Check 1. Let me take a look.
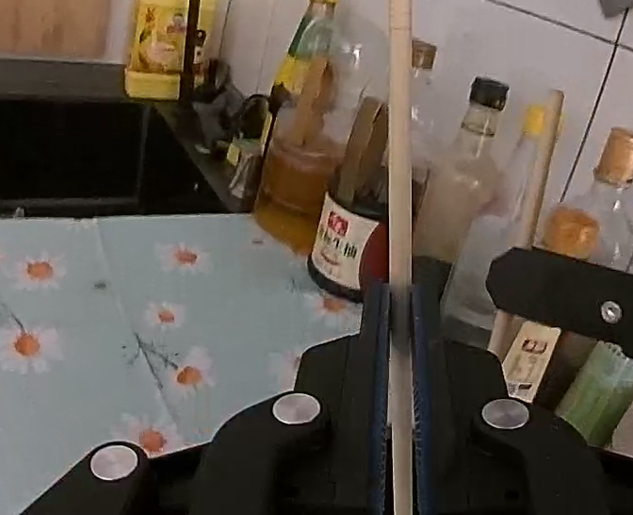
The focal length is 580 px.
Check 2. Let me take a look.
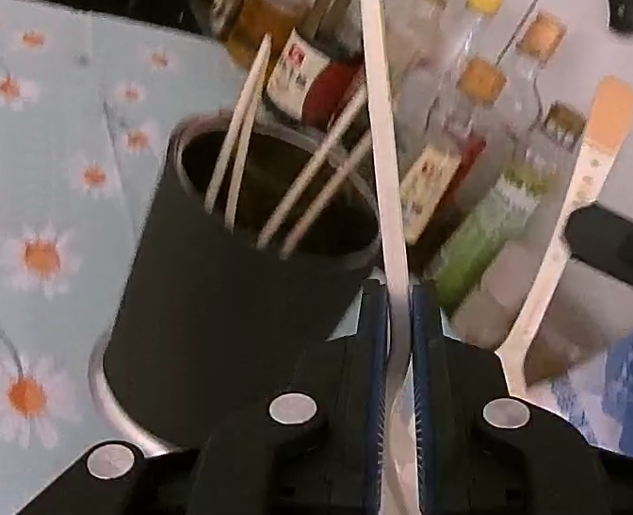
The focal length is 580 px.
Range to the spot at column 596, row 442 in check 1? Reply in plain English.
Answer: Close to 39.2 centimetres.
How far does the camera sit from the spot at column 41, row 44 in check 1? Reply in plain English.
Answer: Close to 87.5 centimetres.
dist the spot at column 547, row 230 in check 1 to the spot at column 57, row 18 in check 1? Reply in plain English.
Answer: The distance is about 86.7 centimetres.
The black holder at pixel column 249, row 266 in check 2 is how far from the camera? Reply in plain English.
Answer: It's 21.6 centimetres away.
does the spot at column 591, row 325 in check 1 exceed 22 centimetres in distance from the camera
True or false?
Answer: False
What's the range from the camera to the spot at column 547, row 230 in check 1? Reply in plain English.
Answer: Maybe 36.1 centimetres.
